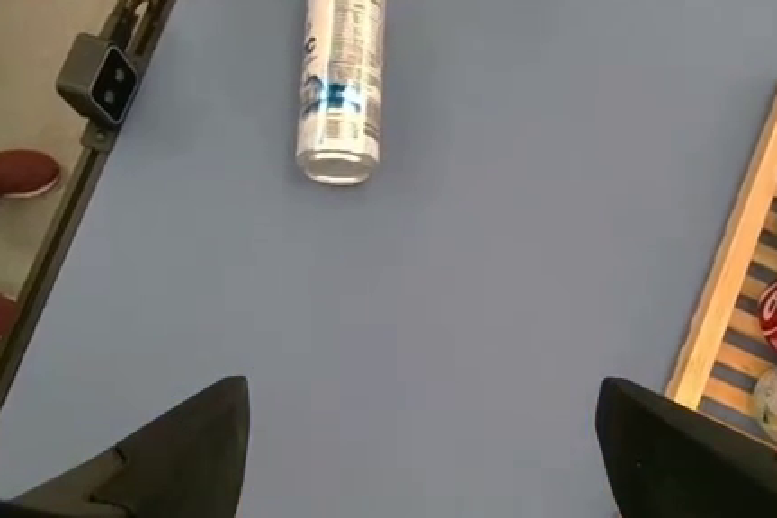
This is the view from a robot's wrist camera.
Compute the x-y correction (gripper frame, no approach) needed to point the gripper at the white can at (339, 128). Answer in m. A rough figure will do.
Left by 0.04m; up by 0.03m
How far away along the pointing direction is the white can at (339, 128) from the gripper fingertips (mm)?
Around 301mm
